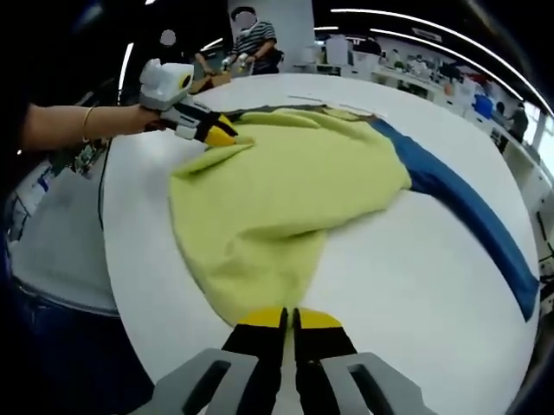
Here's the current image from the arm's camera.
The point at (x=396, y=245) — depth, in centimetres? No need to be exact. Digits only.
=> 14
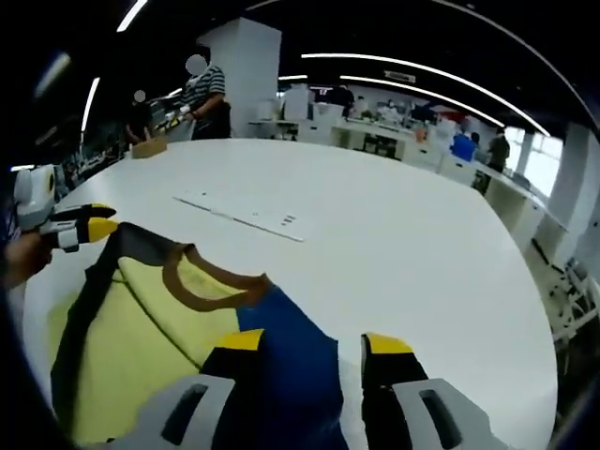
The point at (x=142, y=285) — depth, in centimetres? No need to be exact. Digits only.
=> 16
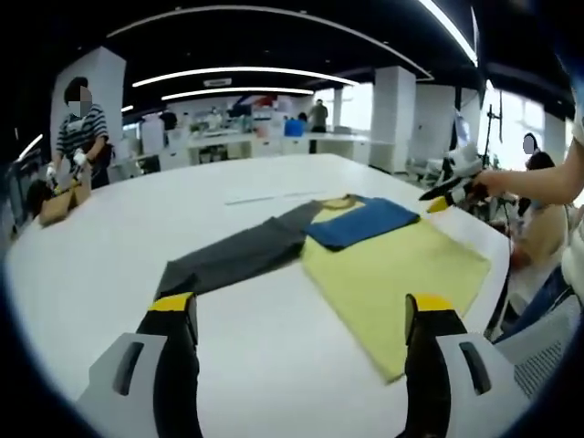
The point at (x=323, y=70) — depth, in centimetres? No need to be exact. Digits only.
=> 442
